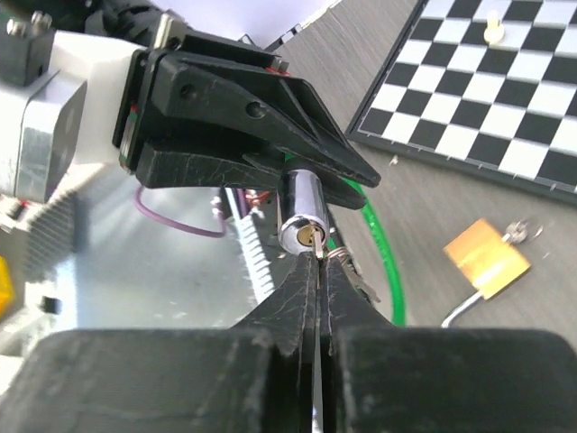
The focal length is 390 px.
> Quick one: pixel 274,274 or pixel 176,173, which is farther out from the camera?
Pixel 274,274
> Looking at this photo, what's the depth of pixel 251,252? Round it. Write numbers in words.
Fifty-three centimetres
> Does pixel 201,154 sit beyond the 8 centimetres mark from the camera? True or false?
True
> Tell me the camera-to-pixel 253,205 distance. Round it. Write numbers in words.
Fifty-five centimetres
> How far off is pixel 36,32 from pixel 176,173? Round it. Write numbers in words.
Eight centimetres
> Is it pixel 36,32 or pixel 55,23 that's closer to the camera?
Pixel 36,32
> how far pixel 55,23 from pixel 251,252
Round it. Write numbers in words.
Thirty-six centimetres
